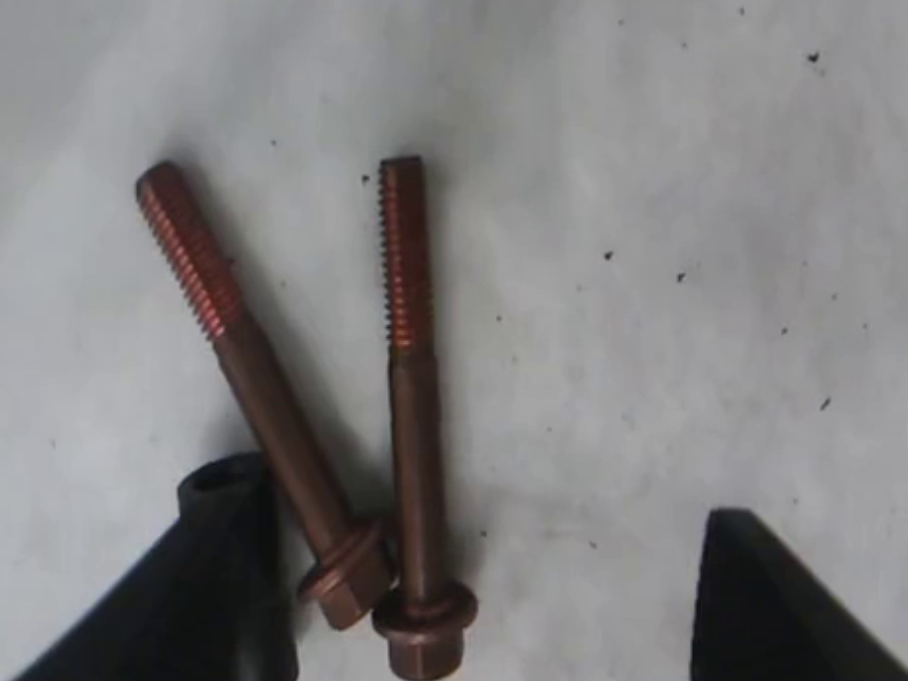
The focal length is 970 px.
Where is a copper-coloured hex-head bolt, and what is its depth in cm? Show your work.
Position in the image: (349, 579)
Opposite edges: (179, 169), (363, 617)
Span in the image = √((363 - 179)² + (617 - 169)²) = 484 px
True span ≈ 8.4 cm
Distance = focal length · true span / span in the image = 970 · 8.4 / 484 = 16.8 cm
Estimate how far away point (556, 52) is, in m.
0.171
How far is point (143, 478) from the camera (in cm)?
19.4
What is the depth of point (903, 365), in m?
0.183
